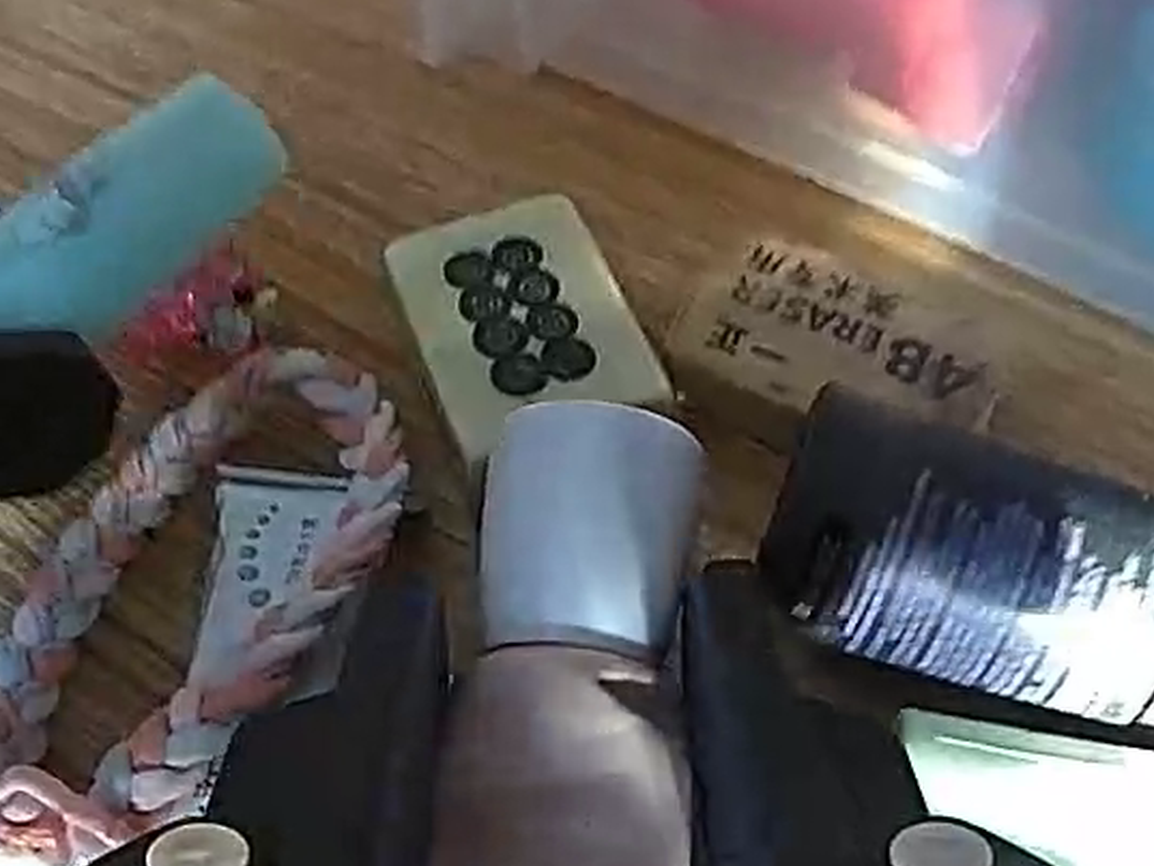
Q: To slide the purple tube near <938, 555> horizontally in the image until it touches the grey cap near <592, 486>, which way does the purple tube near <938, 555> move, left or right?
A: left
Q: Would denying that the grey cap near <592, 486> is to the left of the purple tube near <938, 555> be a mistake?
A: yes
